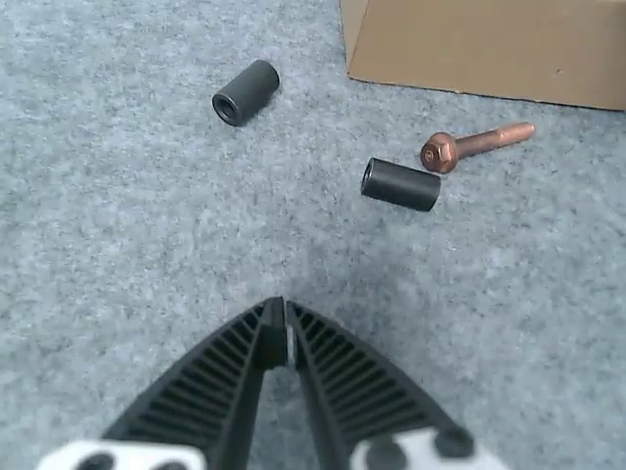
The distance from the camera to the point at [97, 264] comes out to 6.0 inches.
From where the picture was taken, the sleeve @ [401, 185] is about 6.5 inches away.
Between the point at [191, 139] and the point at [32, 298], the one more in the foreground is the point at [32, 298].
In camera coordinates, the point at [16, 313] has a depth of 5.6 inches.
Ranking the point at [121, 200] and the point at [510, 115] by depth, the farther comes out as the point at [510, 115].
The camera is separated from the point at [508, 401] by 6.5 inches.
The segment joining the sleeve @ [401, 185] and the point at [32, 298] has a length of 5.2 inches.
